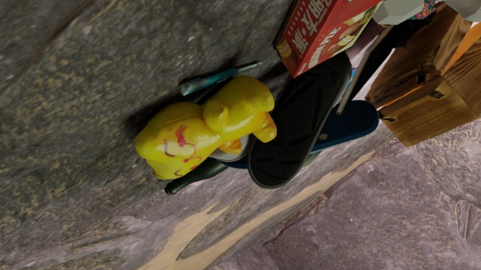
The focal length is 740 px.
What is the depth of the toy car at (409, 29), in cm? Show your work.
Opposite edges: (393, 48), (434, 11)
Physical span across the line of sight ≈ 10.0 cm
Span in the image = √((434 − 393)² + (48 − 11)²) = 55 px
Distance = focal length × physical span ÷ span in the image = 740 × 10.0 ÷ 55 = 134.5 cm
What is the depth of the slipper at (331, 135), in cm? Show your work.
Opposite edges: (228, 166), (377, 111)
Physical span across the line of sight ≈ 27.4 cm
Span in the image = √((377 − 228)² + (166 − 111)²) = 159 px
Distance = focal length × physical span ÷ span in the image = 740 × 27.4 ÷ 159 = 127.5 cm
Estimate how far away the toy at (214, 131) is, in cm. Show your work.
Opposite edges: (138, 155), (274, 99)
Physical span across the line of sight ≈ 20.2 cm
Span in the image = √((274 − 138)² + (155 − 99)²) = 147 px
Distance = focal length × physical span ÷ span in the image = 740 × 20.2 ÷ 147 = 101.7 cm
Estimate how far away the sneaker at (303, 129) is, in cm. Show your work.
Opposite edges: (341, 52), (268, 189)
Physical span across the line of sight ≈ 25.6 cm
Span in the image = √((341 − 268)² + (189 − 52)²) = 155 px
Distance = focal length × physical span ÷ span in the image = 740 × 25.6 ÷ 155 = 122.2 cm
